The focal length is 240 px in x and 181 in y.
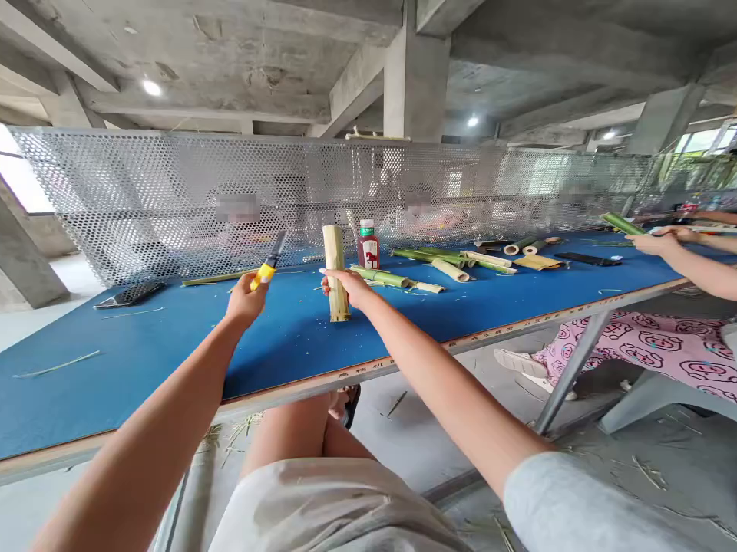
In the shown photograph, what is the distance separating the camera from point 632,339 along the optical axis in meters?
0.941

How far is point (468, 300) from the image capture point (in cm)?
53.8

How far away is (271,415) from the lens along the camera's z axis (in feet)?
1.373

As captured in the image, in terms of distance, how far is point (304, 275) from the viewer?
2.491ft

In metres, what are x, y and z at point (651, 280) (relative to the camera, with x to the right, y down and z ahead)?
(0.742, 0.015, 0.686)

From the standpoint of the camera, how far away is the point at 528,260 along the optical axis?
0.818 m

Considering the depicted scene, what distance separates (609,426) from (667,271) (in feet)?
3.121

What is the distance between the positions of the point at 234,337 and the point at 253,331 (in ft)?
0.331

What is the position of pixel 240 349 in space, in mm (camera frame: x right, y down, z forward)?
(-197, 151, 366)

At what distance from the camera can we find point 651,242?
34.88 inches

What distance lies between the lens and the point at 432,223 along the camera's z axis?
1.562m

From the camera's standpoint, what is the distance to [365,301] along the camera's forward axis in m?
0.404

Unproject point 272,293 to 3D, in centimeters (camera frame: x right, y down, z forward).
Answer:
(-24.4, 5.9, 61.0)

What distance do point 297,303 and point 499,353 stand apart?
144.8 centimetres

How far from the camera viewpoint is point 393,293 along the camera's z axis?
59.2cm
